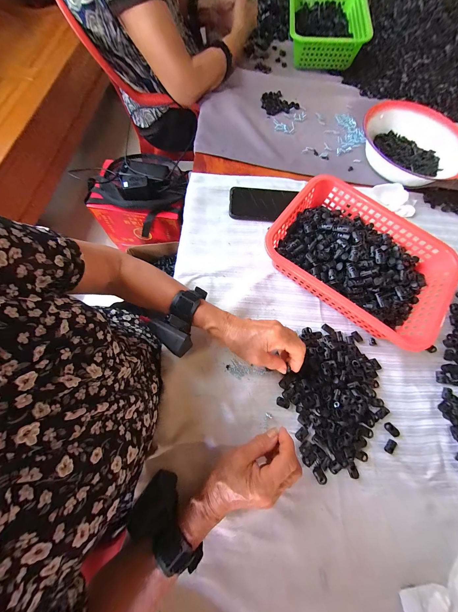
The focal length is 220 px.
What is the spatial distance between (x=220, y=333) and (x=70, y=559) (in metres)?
0.233

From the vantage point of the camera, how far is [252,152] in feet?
1.643

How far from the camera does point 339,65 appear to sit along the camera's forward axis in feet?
1.970

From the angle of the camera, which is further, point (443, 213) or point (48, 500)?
point (443, 213)

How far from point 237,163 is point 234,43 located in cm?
37.8

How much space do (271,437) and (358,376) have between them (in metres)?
0.174

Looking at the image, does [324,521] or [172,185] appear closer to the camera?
[324,521]

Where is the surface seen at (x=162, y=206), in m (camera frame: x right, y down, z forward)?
(-0.211, -0.319, 0.689)

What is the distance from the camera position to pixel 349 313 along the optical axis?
0.380 metres

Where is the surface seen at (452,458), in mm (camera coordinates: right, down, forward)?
(347, 234, 350)

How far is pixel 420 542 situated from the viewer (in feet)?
1.034

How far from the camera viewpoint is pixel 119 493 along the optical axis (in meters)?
0.217

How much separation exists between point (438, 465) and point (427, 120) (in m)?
0.724

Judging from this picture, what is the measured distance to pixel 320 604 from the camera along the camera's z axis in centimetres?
30.0

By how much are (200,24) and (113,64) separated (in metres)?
0.328

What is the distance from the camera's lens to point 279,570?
0.306 meters

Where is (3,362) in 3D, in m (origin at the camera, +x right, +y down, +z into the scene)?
(-0.155, 0.037, 0.153)

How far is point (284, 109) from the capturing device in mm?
562

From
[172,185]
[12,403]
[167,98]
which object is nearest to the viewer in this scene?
[12,403]

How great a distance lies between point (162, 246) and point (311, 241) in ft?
1.901

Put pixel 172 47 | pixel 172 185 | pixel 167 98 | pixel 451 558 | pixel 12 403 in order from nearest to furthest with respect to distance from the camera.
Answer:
pixel 12 403, pixel 451 558, pixel 172 47, pixel 167 98, pixel 172 185

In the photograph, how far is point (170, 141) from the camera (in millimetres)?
699

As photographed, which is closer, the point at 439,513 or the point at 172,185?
the point at 439,513
